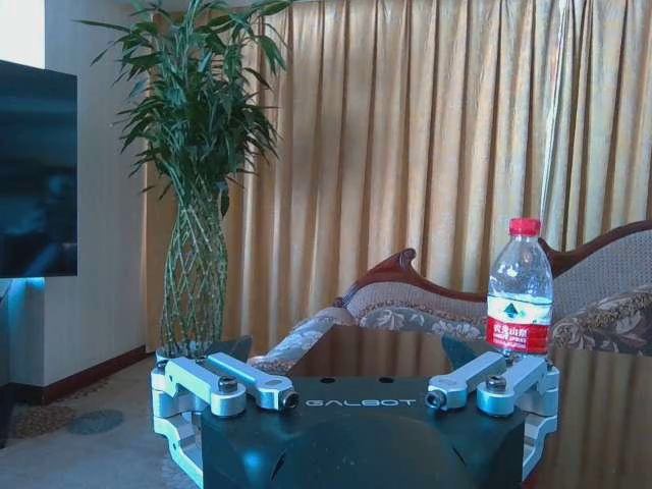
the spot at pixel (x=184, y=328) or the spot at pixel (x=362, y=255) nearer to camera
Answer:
spot at pixel (x=184, y=328)
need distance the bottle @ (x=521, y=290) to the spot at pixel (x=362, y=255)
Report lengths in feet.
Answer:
6.8
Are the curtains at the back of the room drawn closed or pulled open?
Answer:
Drawn closed
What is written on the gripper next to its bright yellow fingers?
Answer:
The gripper's fingers are silver, not yellow, and the text on it reads GALBOT.
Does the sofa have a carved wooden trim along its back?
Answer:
Yes, it does.
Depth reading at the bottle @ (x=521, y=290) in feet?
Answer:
1.4
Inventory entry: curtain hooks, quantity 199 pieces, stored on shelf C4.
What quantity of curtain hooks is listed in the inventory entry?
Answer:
199 pieces
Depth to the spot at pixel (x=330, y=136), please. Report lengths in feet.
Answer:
8.2
